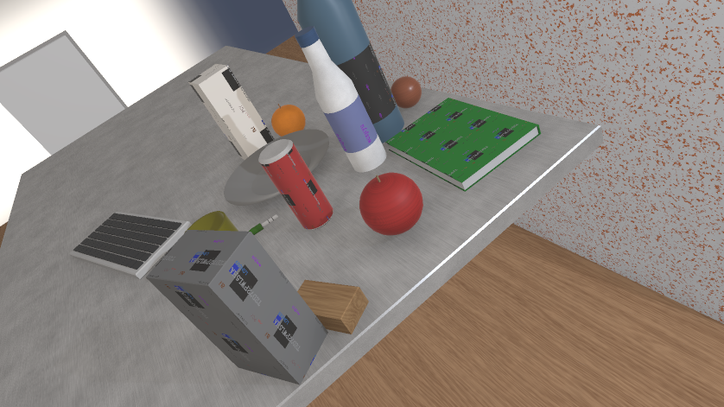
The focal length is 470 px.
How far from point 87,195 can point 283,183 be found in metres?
0.89

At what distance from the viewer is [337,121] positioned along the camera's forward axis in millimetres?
705

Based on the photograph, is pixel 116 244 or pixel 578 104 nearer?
pixel 116 244

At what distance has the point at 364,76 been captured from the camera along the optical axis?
0.74 m

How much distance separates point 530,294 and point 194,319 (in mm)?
1184

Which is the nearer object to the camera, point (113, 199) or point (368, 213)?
point (368, 213)

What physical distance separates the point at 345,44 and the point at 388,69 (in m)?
1.04

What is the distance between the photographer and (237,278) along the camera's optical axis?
42.6 cm

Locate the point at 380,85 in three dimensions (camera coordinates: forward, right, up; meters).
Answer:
(0.762, 0.030, 0.191)

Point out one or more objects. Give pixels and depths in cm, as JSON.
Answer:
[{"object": "can", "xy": [296, 184], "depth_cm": 64.4}, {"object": "keyboard", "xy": [130, 243], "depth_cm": 88.7}, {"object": "box", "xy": [231, 109], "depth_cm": 90.6}]

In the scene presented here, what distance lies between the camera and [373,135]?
735 mm

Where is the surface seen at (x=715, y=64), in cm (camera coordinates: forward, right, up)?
(77.3, 58.3, 22.9)

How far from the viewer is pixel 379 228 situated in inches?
22.73

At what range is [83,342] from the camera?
0.73m

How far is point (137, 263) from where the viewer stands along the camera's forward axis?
2.671 feet

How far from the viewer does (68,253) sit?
1.02 m

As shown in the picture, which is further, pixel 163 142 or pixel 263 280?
pixel 163 142

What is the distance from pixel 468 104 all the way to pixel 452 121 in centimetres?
4.5
